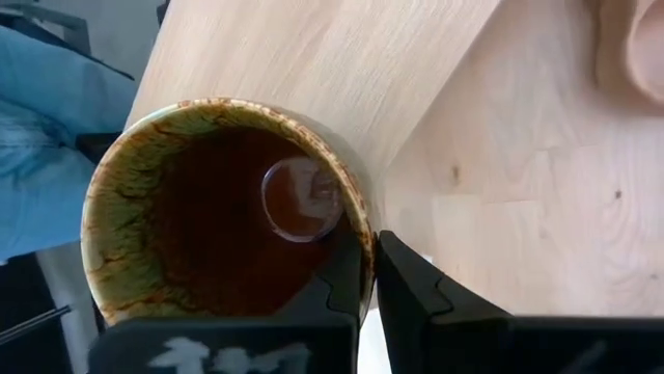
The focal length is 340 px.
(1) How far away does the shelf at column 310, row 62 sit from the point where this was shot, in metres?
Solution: 0.209 metres from the camera.
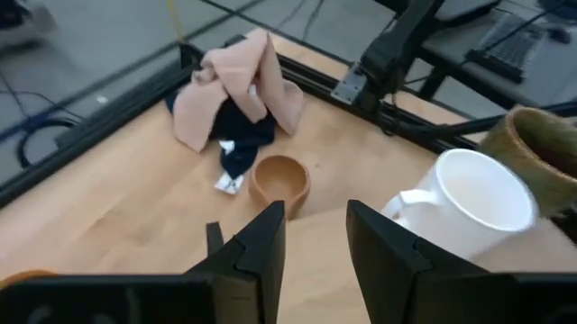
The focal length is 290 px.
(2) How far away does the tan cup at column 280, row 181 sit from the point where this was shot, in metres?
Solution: 0.480 metres from the camera.
